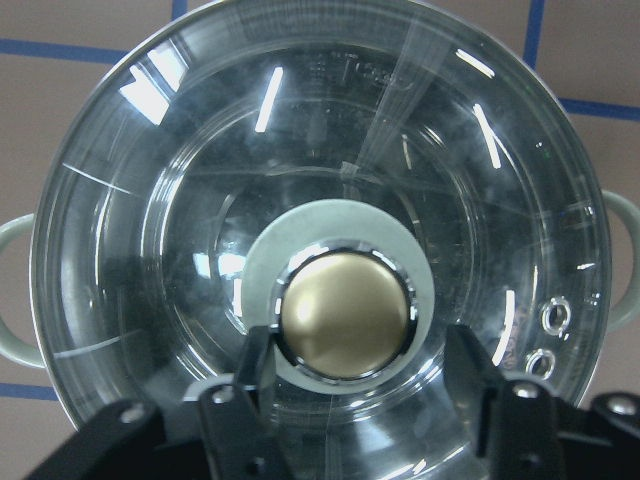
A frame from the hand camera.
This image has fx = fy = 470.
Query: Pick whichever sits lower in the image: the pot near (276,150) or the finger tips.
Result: the finger tips
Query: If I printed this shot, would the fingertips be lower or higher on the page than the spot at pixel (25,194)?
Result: lower
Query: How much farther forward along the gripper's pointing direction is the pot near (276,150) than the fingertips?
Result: 2.0 inches
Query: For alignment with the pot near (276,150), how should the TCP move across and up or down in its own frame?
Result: 1.4 inches to the left, 2.6 inches up
